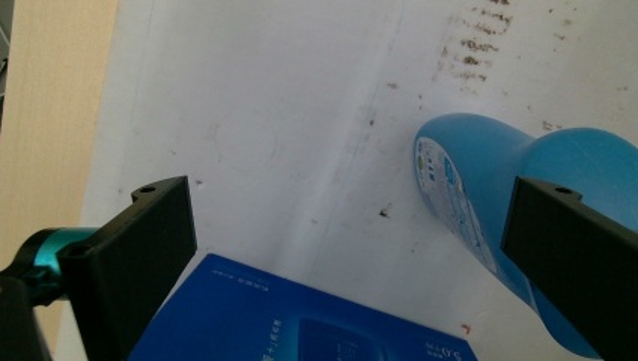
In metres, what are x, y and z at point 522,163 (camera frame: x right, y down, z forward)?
(0.067, -0.006, 0.106)

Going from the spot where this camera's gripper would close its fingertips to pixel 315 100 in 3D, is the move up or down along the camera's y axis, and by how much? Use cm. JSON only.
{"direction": "up", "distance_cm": 6.5}

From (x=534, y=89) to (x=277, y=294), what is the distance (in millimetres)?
255

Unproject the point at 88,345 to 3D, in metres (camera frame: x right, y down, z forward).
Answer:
(-0.044, 0.031, 0.062)

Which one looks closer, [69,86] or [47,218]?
[69,86]

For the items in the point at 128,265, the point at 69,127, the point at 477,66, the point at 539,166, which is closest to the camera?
the point at 128,265

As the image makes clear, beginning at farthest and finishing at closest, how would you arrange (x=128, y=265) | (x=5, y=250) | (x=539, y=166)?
(x=5, y=250)
(x=539, y=166)
(x=128, y=265)

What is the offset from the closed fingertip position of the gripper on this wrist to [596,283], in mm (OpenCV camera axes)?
(48, 20, -44)

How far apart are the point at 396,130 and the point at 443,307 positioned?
0.542 ft

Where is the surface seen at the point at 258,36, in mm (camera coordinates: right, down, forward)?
(-46, -109, 246)

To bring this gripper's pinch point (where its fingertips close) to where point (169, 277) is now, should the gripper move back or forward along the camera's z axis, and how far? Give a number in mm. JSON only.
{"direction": "back", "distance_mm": 27}

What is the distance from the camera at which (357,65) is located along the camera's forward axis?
24.8 centimetres

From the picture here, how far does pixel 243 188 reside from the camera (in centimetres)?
27.3

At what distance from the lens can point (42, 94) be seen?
260 mm

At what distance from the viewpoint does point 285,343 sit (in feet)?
0.695

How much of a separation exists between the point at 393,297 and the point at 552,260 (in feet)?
0.745

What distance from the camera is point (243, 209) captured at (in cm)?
27.7

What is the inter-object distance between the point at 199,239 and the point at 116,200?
0.255 feet

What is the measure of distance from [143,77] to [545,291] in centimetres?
28.2

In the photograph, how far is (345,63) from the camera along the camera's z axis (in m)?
0.248

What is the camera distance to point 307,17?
0.242 metres

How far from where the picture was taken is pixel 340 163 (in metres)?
0.265

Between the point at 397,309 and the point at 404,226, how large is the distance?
79mm

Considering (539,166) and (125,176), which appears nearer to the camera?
(539,166)

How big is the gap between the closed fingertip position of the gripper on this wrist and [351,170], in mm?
156

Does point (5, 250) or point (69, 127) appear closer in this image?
point (69, 127)

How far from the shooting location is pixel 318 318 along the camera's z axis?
0.250m
